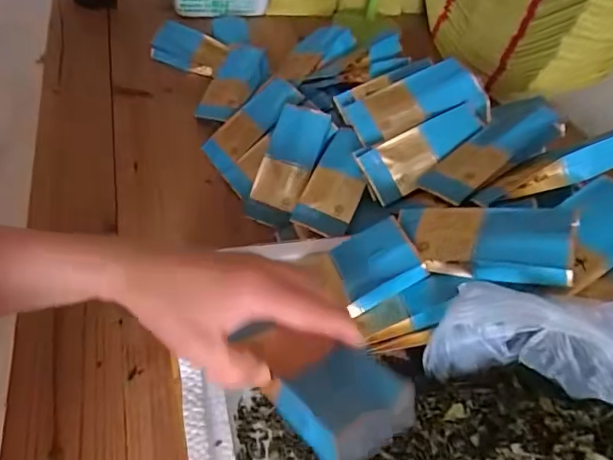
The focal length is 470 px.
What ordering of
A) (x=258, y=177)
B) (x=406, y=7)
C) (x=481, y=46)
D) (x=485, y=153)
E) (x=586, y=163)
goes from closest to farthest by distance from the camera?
(x=586, y=163) < (x=485, y=153) < (x=258, y=177) < (x=481, y=46) < (x=406, y=7)

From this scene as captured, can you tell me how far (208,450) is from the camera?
301 mm

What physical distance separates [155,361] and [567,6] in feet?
1.982

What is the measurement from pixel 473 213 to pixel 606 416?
0.500 ft

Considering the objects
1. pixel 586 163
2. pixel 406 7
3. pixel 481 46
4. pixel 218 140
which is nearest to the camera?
pixel 586 163

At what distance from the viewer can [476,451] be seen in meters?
0.308

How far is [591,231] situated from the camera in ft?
1.120

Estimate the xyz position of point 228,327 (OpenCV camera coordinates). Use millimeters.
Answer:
(-43, 54, 259)

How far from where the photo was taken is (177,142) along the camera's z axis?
1.686 feet

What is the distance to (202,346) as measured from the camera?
26.1 centimetres

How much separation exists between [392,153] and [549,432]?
0.268m

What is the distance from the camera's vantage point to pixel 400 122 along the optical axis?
482 millimetres

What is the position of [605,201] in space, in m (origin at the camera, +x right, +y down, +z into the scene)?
(0.220, -0.021, 0.360)

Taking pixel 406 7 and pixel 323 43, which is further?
pixel 406 7

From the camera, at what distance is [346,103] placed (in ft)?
1.684

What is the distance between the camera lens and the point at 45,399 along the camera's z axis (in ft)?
1.123

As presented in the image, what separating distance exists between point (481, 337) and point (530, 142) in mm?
194

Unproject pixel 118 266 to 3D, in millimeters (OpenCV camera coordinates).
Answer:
(-106, 20, 260)

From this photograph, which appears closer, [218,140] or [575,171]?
[575,171]

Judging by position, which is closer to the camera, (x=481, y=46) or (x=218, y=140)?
(x=218, y=140)

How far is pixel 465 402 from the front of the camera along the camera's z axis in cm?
32.8

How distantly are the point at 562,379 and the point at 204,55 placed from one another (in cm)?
56.9

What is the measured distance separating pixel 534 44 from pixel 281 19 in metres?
0.405
